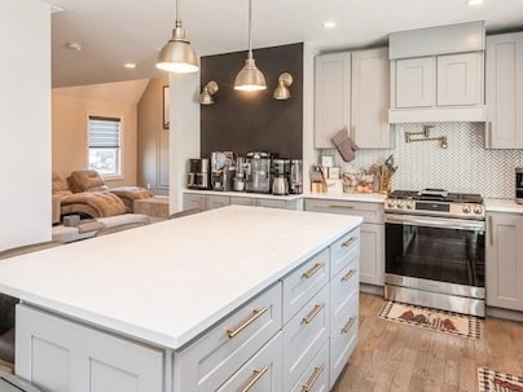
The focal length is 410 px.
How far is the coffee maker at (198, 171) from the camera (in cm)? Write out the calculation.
Edge pixels: (198, 157), (198, 189)
Real size ≈ 36.8 cm
Apparent size = 189 − 157 = 32 px
Depth = focal length × real size / apparent size = 410 × 36.8 / 32 = 471.5 cm
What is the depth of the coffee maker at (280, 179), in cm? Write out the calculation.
Edge pixels: (280, 158), (280, 195)
Real size ≈ 39.0 cm
Apparent size = 195 − 158 = 37 px
Depth = focal length × real size / apparent size = 410 × 39.0 / 37 = 432.2 cm
